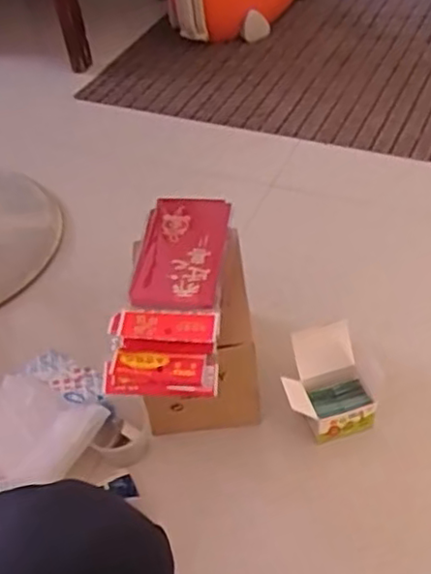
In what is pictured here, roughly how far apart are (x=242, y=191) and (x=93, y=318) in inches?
17.52

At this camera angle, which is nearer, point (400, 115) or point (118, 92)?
point (400, 115)

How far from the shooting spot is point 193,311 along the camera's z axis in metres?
0.681

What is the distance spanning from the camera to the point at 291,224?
104.8 centimetres

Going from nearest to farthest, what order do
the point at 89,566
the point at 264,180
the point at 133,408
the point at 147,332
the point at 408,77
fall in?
the point at 89,566, the point at 147,332, the point at 133,408, the point at 264,180, the point at 408,77

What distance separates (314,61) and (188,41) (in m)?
0.292

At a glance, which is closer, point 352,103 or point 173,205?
point 173,205

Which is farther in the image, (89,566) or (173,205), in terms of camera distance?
(173,205)

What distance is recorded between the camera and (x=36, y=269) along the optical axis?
102.0 cm

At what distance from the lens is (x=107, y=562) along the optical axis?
38.7 cm

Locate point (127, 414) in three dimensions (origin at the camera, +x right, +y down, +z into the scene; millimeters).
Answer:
(-99, 144, 745)

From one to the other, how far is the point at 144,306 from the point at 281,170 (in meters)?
0.549

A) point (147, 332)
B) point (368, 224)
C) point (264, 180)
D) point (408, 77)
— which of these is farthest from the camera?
point (408, 77)

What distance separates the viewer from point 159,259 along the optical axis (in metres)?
0.722

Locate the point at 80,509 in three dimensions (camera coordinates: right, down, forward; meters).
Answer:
(-0.081, 0.134, 0.397)

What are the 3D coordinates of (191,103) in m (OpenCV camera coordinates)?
(-0.047, -0.358, 1.316)

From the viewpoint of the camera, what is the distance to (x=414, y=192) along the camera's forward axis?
1.095 meters

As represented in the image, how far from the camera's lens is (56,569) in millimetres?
388

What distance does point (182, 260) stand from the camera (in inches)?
28.25

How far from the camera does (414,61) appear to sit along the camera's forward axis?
1317mm

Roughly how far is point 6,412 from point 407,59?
40.18 inches

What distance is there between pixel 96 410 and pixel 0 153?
60.9 centimetres

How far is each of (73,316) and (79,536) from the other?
1032 millimetres
